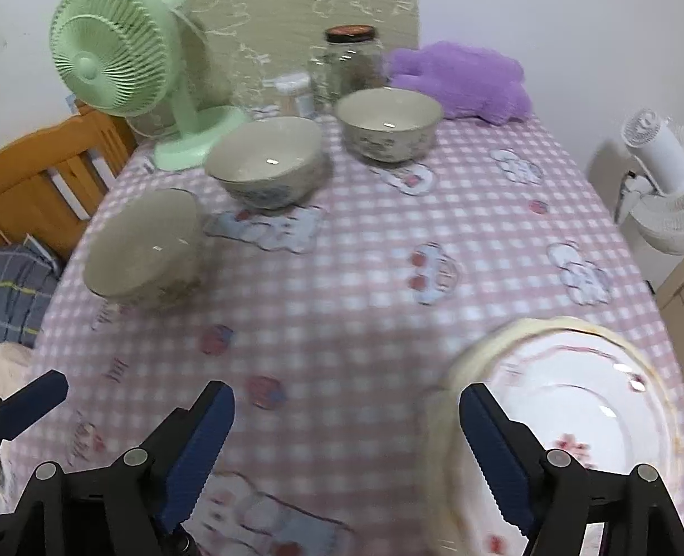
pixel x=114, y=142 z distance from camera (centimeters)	53
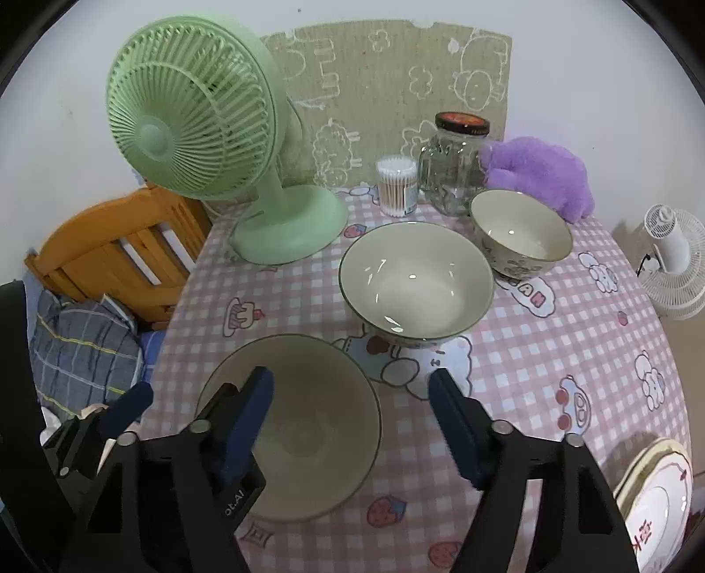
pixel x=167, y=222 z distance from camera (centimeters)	46
